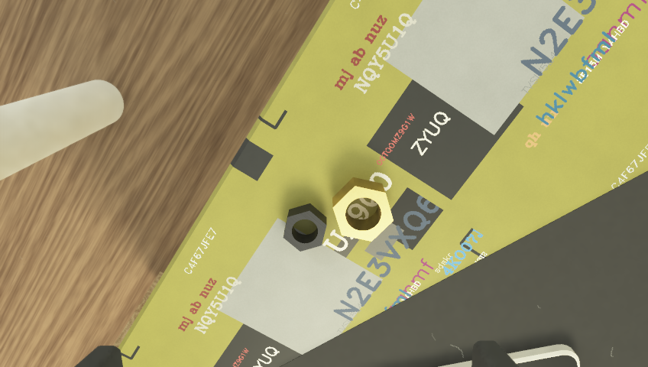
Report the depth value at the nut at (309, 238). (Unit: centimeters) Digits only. 24.5
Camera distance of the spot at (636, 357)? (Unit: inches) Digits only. 10.8
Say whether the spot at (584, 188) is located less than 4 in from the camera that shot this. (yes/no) No
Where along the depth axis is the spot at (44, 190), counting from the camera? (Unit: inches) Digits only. 41.1
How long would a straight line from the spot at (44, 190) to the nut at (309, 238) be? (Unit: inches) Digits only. 38.9
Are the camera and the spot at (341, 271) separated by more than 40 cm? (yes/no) No
